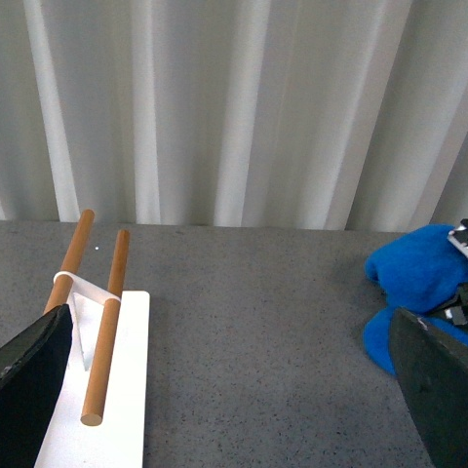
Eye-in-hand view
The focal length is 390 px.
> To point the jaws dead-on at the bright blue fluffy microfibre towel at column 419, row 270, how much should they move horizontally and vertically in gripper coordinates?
Right: 24.3 cm, down: 17.2 cm
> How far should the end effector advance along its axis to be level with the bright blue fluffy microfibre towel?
27.2 cm
